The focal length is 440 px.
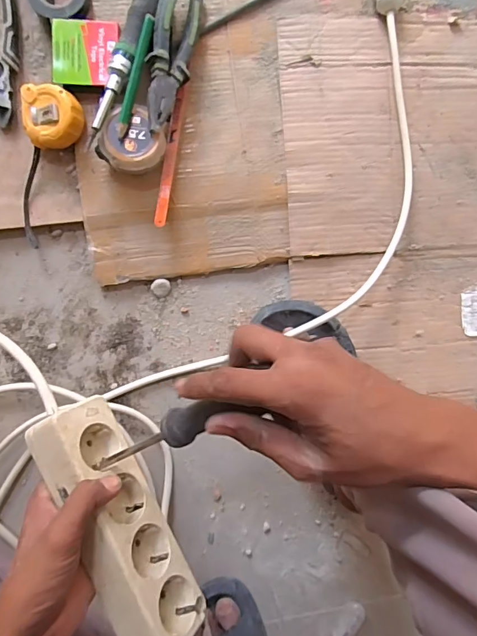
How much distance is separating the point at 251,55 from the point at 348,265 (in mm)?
292

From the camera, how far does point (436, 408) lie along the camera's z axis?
254 millimetres

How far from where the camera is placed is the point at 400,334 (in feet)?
1.91

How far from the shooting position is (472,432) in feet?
0.83

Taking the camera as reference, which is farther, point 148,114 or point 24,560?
point 148,114

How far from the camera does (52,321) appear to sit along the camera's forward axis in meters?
0.56

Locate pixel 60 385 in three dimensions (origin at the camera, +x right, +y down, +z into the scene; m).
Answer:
(-0.223, 0.083, 0.566)

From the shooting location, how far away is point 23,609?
0.966 feet

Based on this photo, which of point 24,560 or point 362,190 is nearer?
point 24,560

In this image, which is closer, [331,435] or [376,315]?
[331,435]

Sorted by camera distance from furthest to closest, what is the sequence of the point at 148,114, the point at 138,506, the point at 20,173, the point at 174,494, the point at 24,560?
the point at 174,494, the point at 20,173, the point at 148,114, the point at 138,506, the point at 24,560

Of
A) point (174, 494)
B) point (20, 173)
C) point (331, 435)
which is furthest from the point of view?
point (174, 494)

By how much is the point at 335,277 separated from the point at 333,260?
0.02 m

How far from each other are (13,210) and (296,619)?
64.9 centimetres

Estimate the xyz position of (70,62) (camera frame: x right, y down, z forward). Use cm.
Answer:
(-19.1, -29.3, 49.1)

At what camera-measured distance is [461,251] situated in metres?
0.58

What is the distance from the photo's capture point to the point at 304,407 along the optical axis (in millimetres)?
237

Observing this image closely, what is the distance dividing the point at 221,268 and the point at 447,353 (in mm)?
331

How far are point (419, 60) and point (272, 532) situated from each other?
648 millimetres

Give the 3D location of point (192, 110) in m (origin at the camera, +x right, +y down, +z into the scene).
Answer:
(-0.056, -0.254, 0.522)

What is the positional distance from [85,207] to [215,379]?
36.4 centimetres

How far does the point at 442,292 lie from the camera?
0.59m

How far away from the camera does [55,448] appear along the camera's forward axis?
34.2cm
